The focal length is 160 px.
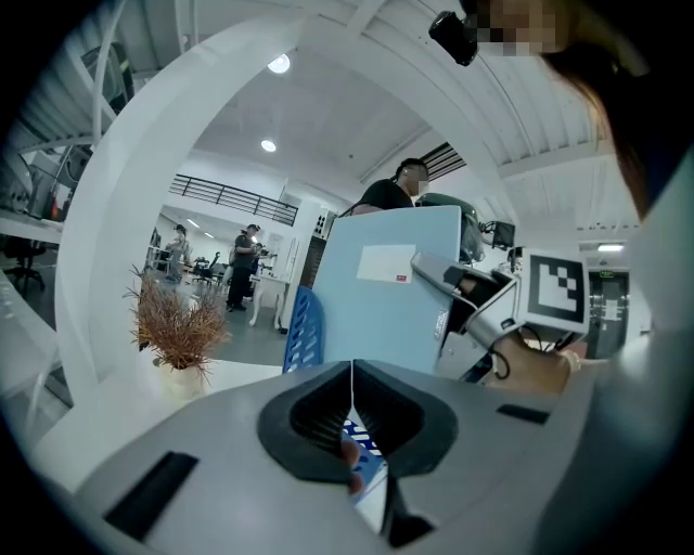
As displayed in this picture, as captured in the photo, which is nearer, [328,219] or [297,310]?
[297,310]

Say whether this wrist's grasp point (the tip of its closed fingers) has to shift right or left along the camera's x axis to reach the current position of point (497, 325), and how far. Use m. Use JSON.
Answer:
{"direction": "right", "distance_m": 0.110}

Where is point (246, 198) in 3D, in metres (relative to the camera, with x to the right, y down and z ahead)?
(-3.968, -3.101, 5.351)

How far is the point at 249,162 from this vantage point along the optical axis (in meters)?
5.284

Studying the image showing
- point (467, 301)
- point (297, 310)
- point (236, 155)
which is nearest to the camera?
point (467, 301)

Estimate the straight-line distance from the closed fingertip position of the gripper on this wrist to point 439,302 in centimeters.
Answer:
11.1

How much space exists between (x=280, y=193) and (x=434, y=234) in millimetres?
7548

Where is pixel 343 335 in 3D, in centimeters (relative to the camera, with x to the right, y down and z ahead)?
(-0.9, 8.3, 23.1)

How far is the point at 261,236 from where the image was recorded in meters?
5.611

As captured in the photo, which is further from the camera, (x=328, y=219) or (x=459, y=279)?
(x=328, y=219)

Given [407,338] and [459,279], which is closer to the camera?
[459,279]

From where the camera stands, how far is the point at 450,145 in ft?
6.948

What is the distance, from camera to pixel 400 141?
4549 millimetres

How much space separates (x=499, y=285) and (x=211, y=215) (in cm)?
727.5

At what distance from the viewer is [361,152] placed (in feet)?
17.641

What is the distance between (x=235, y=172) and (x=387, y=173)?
20.150 ft

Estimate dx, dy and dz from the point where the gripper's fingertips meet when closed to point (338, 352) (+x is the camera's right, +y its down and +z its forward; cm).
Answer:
(-2.3, 5.5, 11.5)

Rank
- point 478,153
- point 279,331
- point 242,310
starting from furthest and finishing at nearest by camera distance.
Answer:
1. point 242,310
2. point 279,331
3. point 478,153

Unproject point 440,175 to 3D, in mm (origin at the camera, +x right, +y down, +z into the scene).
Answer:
(1567, -1777, 2299)

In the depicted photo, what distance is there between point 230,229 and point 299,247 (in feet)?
17.102

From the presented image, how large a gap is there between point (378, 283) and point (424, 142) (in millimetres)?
6342

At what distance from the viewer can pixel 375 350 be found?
195mm

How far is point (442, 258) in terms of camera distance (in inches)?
6.40

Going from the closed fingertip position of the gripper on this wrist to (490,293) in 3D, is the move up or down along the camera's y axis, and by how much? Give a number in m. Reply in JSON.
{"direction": "up", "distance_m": 0.040}

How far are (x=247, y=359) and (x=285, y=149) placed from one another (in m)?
7.284

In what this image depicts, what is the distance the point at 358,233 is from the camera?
27.1 cm

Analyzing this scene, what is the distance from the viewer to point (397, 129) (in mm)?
4098
